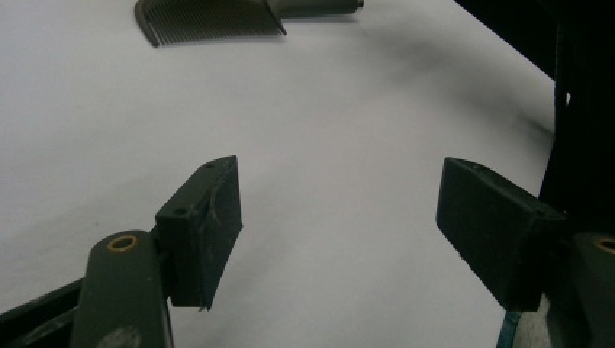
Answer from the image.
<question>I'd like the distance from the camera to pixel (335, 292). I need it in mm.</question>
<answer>160 millimetres</answer>
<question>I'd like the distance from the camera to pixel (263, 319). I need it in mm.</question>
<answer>139 millimetres</answer>
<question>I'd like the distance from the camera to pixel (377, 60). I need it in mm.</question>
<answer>307 millimetres</answer>
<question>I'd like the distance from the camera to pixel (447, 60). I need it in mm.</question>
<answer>371 millimetres</answer>
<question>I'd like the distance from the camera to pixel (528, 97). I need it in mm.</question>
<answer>402 millimetres</answer>
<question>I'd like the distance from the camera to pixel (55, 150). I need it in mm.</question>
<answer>143 millimetres</answer>
